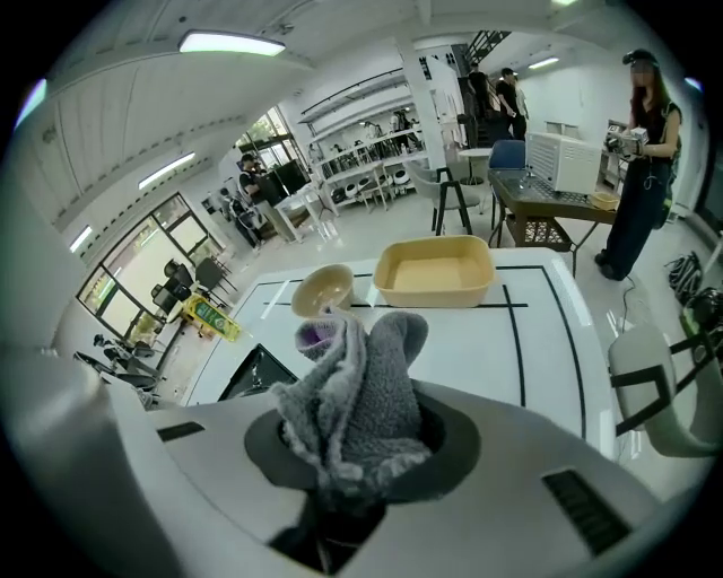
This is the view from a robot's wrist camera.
- For my depth test, please say which of the tan bowl seen at (323, 289) and the shallow tan tray seen at (434, 271) is the farther object.
- the tan bowl
- At what distance from the camera does the white table seen at (497, 338) appear?
- 0.17 meters
- how much deeper in the frame is the surface at (461, 155) than the yellow bottle seen at (214, 317)
- 1.07 meters
- in the picture how much farther away the surface at (235, 268) is than the surface at (306, 186)
- 1.29 meters
- Less than 1.7 meters between the lens and the surface at (234, 194)? Answer yes or no.
- no
- Please verify whether the lens is less than 9 meters from the surface at (286, 159). Answer yes or no.
- yes
- Judging from the image, how far is the shallow tan tray seen at (434, 271) from the surface at (313, 236)?
- 2.91 meters
